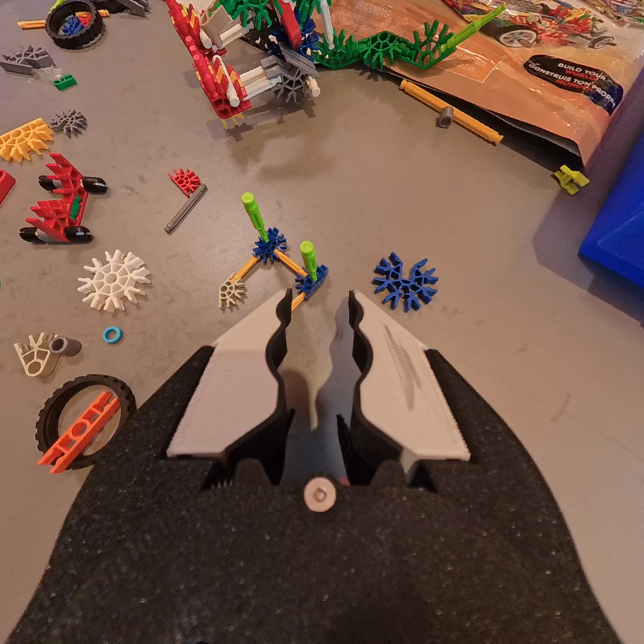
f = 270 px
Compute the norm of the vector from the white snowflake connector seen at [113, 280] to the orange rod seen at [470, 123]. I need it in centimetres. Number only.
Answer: 26.2
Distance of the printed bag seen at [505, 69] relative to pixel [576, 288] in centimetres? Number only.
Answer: 15.9
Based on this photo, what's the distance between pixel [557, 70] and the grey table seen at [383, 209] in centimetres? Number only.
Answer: 16.8
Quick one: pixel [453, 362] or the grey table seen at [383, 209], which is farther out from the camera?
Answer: grey table seen at [383, 209]
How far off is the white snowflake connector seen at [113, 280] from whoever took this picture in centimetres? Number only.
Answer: 16.2
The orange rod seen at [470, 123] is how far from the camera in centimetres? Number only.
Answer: 19.4
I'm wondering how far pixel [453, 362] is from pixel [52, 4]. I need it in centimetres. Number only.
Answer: 43.4
